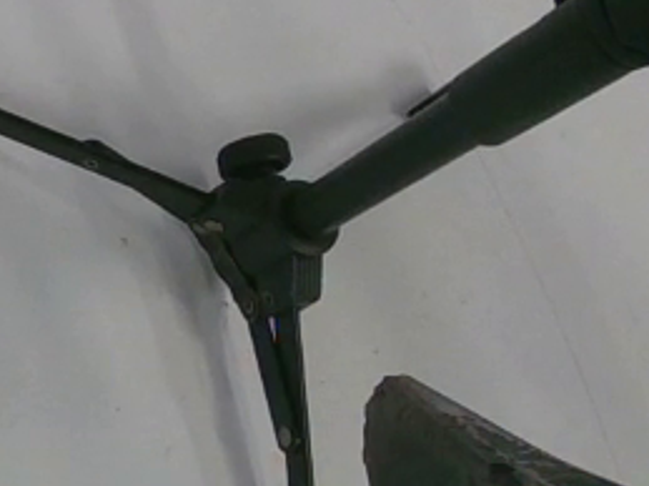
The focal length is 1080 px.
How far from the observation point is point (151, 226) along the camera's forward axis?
1.095 feet

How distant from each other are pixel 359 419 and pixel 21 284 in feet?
0.389

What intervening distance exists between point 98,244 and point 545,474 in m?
0.227

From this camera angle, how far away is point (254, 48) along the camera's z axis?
382 mm

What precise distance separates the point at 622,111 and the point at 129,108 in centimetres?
22.6

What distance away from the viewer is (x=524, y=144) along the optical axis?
1.449 feet

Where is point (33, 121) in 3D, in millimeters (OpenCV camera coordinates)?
(-89, -37, 322)

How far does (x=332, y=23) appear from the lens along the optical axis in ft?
1.334

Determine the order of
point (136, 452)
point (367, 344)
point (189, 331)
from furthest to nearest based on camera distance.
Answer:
point (367, 344), point (189, 331), point (136, 452)

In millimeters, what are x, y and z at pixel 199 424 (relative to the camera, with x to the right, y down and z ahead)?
(-38, 54, 320)

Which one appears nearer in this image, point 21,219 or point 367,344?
point 21,219

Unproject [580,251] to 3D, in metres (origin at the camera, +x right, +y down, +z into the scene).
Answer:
(0.091, 0.004, 0.439)

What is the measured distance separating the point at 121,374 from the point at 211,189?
73mm

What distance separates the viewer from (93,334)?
0.310 m

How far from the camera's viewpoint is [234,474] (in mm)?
322

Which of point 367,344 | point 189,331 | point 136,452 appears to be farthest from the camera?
point 367,344

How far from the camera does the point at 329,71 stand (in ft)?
1.306

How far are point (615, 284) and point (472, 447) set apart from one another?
33.5cm

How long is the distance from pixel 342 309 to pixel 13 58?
134mm

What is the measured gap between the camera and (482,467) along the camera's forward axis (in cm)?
11.6

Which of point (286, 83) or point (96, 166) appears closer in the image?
point (96, 166)

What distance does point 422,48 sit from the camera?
1.405 ft
